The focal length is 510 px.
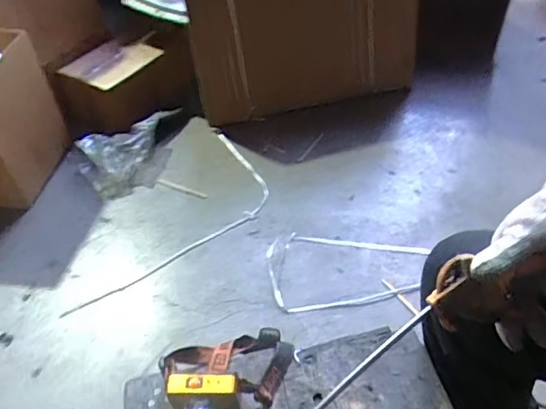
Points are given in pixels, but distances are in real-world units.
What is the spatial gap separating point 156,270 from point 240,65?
0.487m

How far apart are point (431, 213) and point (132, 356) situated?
0.659m

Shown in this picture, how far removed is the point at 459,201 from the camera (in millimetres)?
1096

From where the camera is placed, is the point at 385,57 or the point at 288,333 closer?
the point at 288,333

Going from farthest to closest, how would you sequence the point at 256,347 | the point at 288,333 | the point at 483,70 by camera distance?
the point at 483,70
the point at 288,333
the point at 256,347

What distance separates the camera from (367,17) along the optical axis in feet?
3.612

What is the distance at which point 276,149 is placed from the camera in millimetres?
1162

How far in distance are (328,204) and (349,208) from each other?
47 millimetres

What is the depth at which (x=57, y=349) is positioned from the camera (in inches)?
37.86

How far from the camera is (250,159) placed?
1148mm

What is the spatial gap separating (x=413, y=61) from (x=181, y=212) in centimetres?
65.5

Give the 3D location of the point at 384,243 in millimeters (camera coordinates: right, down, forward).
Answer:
(225, 79, 1029)

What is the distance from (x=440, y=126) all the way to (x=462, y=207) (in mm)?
224

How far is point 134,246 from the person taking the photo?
42.31 inches

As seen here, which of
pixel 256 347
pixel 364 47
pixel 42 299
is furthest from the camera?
pixel 364 47

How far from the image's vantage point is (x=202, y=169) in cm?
120.3

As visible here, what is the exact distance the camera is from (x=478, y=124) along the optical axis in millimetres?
1222

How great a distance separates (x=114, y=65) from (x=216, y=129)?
10.66 inches

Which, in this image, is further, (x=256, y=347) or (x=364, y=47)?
(x=364, y=47)

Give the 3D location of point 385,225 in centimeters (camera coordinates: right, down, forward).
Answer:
(23.1, 4.4, 105.0)

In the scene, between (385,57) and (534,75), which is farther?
(534,75)

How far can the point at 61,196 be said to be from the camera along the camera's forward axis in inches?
43.92

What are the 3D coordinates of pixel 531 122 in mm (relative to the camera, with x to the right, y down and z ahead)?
(626, -200, 1233)
